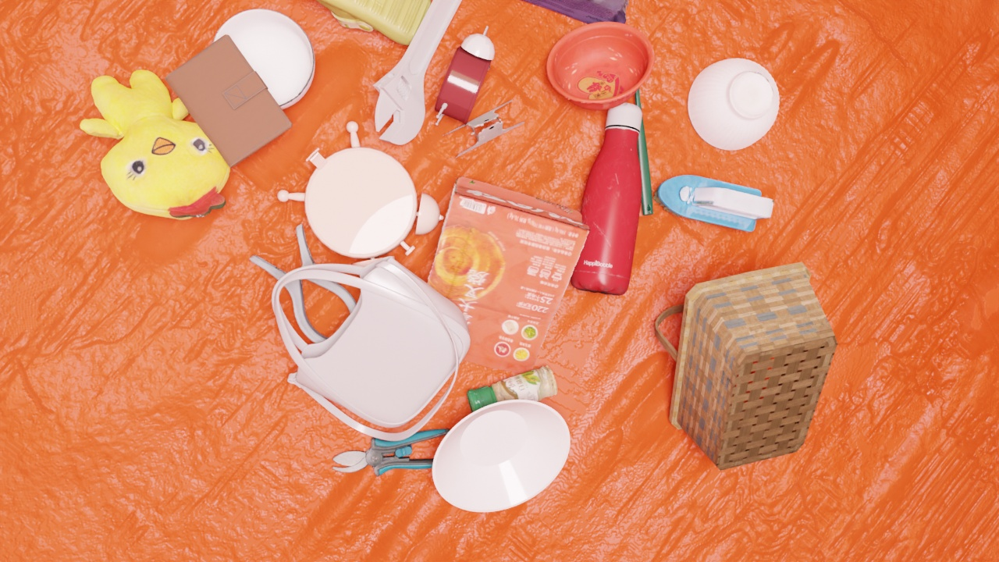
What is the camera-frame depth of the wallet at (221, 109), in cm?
79.7
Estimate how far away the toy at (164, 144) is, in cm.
81.4
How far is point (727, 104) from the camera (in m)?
0.885
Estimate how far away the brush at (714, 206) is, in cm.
90.9
